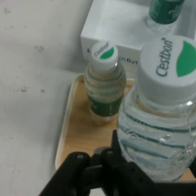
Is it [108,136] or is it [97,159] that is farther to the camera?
[108,136]

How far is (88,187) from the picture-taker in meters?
0.128

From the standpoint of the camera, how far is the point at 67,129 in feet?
1.496

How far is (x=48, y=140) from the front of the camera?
0.452 meters

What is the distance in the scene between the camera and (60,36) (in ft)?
1.761

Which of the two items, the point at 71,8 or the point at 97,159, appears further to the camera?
the point at 71,8

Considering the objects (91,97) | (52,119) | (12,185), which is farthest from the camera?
(52,119)

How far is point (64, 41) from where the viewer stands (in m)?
0.532

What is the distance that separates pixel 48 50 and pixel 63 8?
4.43 inches

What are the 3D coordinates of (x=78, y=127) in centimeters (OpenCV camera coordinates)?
(-3.6, 5.5, 45.7)

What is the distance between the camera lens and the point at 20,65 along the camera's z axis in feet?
1.684

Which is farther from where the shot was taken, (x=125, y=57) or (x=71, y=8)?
(x=71, y=8)

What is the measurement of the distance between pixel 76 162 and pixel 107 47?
19.2 centimetres

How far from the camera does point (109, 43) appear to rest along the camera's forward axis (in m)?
0.294

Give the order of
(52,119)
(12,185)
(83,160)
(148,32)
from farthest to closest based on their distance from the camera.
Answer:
(148,32), (52,119), (12,185), (83,160)

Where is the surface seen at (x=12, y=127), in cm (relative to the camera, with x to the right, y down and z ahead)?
(-15.6, 5.5, 46.3)

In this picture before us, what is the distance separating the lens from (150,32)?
20.86 inches

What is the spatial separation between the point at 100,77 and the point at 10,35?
0.320 m

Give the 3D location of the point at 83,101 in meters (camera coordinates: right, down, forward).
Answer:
(-0.028, 0.006, 0.476)

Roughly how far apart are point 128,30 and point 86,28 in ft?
0.386

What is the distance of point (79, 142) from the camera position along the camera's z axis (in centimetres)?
44.6

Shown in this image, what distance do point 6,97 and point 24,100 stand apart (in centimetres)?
3.5

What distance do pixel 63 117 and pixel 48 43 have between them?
170 mm
